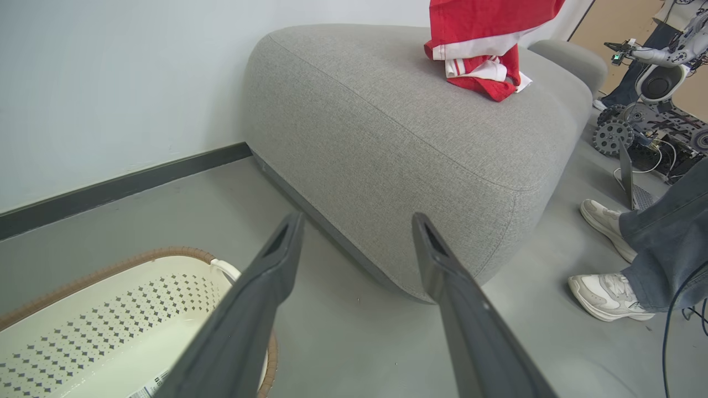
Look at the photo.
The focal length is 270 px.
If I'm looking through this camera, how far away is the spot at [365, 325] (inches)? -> 20.1
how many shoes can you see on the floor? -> there are two shoes.
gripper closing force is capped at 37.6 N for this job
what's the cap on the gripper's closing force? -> 37.6 N
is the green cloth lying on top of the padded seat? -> no, the cloth is red and white
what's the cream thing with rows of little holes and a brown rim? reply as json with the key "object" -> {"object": "basket"}
